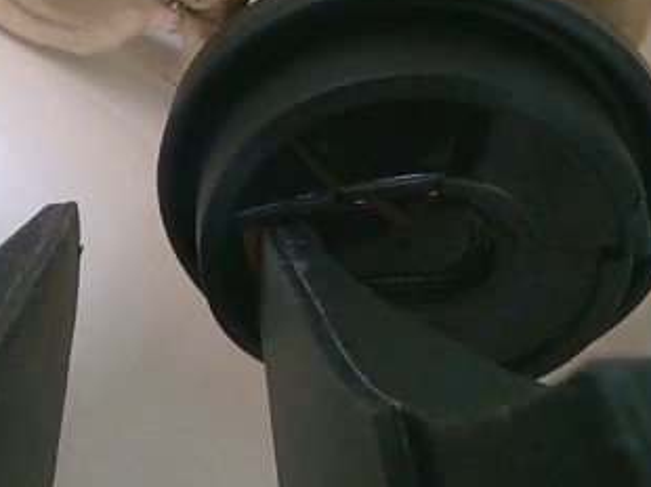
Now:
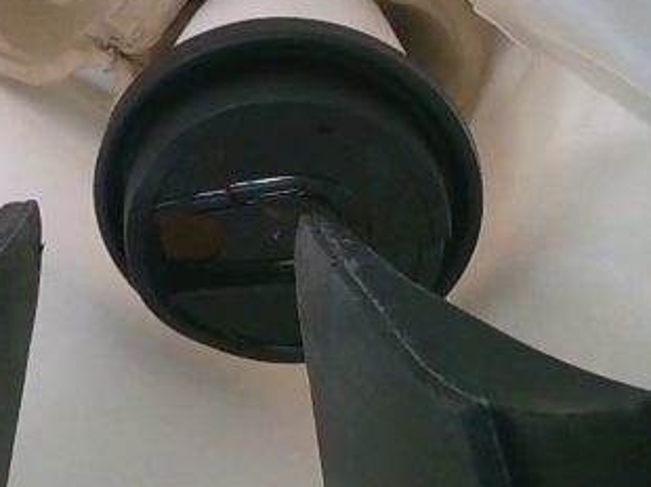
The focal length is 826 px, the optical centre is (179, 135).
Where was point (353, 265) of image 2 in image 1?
on the gripper
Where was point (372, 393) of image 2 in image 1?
on the gripper
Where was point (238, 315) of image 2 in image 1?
moved
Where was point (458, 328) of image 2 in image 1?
on the gripper
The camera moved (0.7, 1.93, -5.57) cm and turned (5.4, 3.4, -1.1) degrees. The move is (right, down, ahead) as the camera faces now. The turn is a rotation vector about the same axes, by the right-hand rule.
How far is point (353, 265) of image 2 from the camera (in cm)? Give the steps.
Match in image 1: it moves with the camera, so can't triangulate
Depth ≈ 11.3 cm
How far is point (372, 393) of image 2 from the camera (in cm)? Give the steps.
Match in image 1: it moves with the camera, so can't triangulate
Depth ≈ 9.2 cm
